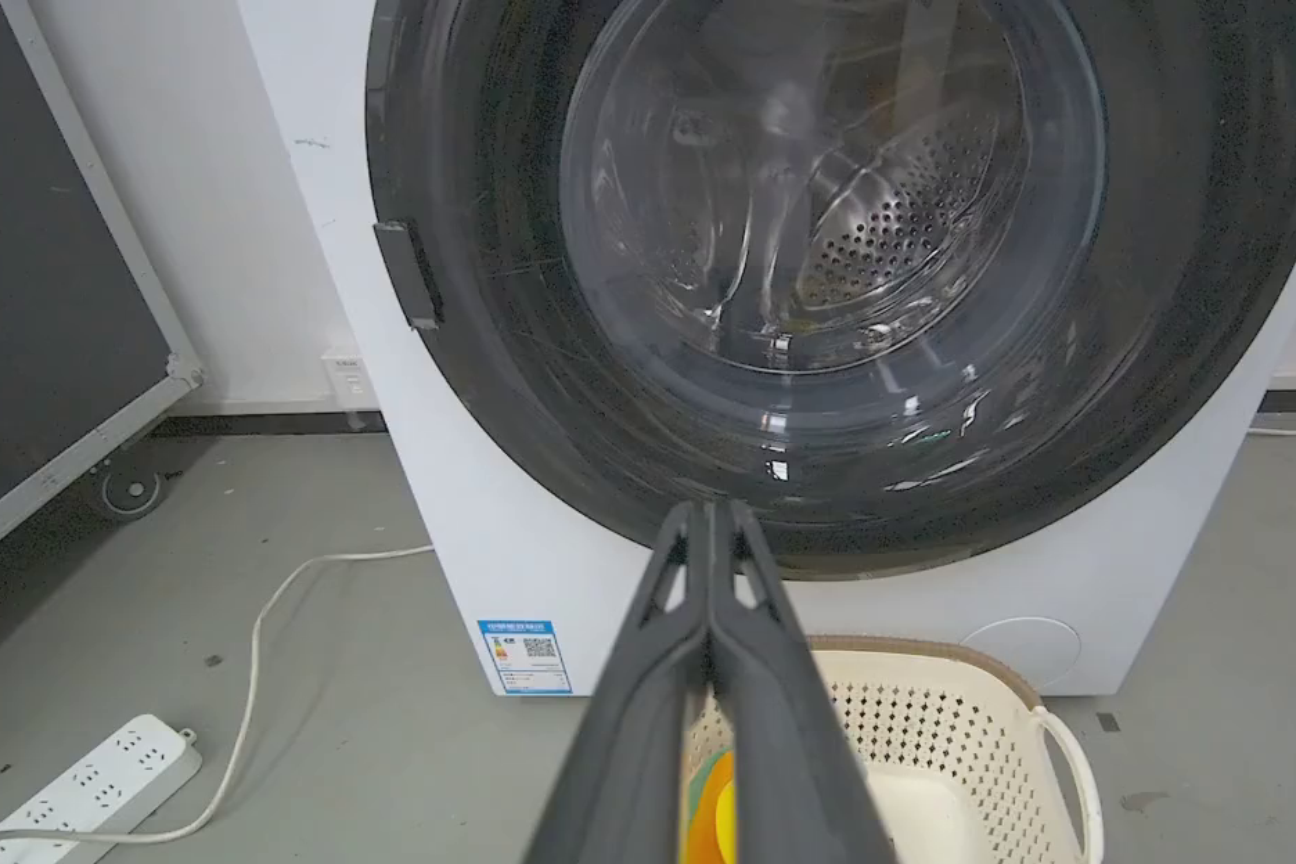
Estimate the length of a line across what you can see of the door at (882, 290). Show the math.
Physical size ≈ 47.3 cm
Edge pixels: (427, 290), (1282, 290)
Size in pixels = 1282 - 427 = 855 px
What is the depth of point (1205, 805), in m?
0.577
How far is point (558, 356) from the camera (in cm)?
42.7
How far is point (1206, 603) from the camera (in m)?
0.757
